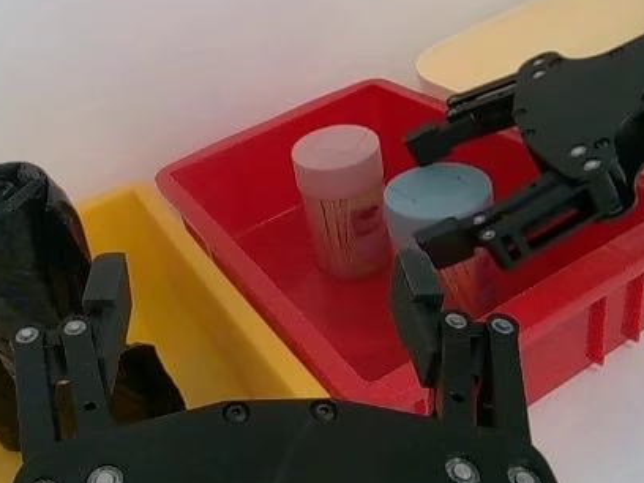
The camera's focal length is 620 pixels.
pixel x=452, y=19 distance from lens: 56.6 cm
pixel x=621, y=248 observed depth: 28.8 cm
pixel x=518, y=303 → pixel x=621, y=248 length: 6.0 cm
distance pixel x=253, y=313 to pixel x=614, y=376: 18.4 cm
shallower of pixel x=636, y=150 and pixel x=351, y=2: Pixel x=636, y=150
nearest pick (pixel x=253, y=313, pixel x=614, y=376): Pixel x=253, y=313
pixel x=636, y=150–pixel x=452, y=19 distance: 36.9 cm
